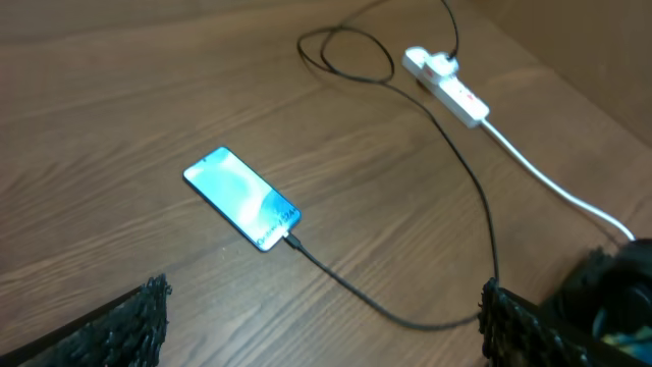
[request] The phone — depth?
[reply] It's roughly 44.0 cm from the lens.
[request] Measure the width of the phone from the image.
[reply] Probably around 7.1 cm.
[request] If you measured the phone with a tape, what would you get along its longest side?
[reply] It's 15.7 cm long.
